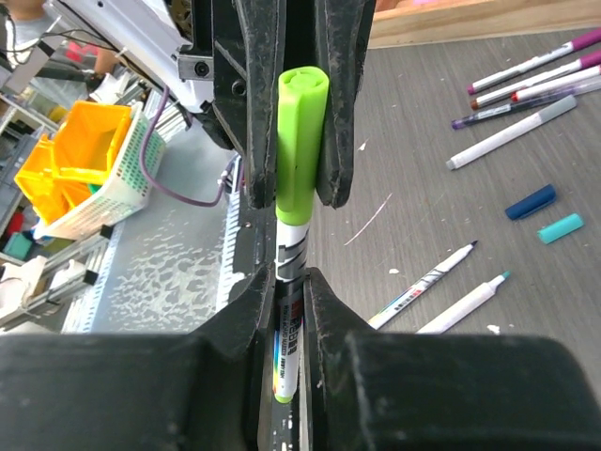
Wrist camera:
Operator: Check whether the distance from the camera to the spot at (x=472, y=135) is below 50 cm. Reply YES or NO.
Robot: YES
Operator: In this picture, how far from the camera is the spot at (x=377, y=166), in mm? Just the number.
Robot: 456
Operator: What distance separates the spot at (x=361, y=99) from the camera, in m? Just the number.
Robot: 0.539
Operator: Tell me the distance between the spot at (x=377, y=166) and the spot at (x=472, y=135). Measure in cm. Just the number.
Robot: 11.2
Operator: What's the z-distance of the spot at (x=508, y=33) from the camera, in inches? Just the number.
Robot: 16.8
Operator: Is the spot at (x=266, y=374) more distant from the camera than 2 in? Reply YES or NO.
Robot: YES
